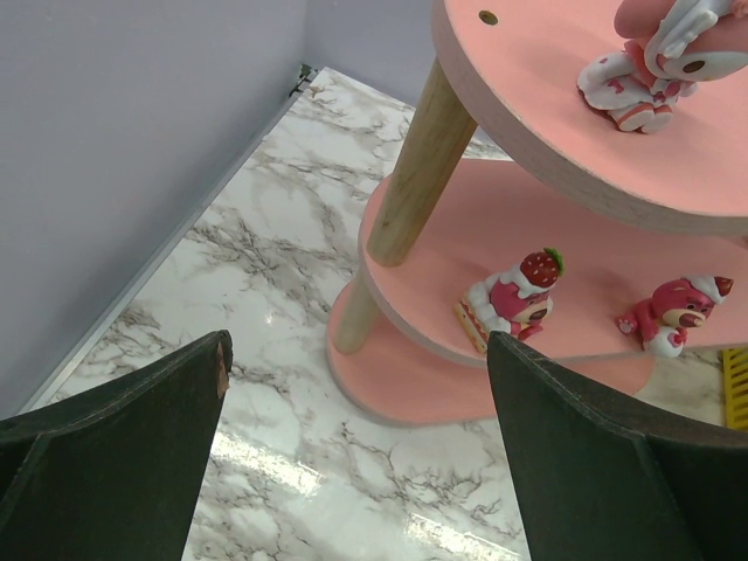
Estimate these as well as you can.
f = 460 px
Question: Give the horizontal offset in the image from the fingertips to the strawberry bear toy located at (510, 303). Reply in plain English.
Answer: 8.4cm right, roughly.

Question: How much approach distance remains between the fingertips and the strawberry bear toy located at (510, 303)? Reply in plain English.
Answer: 8.2cm along the approach axis.

